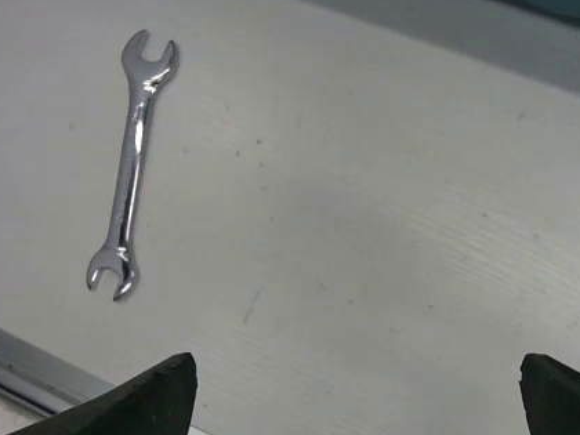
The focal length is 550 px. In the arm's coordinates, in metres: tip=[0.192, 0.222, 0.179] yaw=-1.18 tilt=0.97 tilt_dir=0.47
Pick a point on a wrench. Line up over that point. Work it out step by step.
Wrench: pixel (145, 76)
Spot straight below the gripper: (396, 360)
Offset right in the picture ≈ -0.163 m
Offset up in the picture ≈ 0.192 m
Picture right, in the arm's axes = (cos(yaw), sin(yaw)) = (cos(-1.18), sin(-1.18)) = (0.381, -0.925)
Picture up, in the arm's axes = (-sin(yaw), cos(yaw)) = (0.925, 0.381)
Move = offset right × picture right + offset up × picture up = -0.163 × (0.381, -0.925) + 0.192 × (0.925, 0.381) = (0.115, 0.224) m
Goal = tip + move = (0.192, 0.222) + (0.115, 0.224) = (0.307, 0.446) m
Distance to move = √(0.115² + 0.224²) = 0.252 m
Lined up to begin with (within 0.02 m)? 0.252 ≥ 0.02, so no
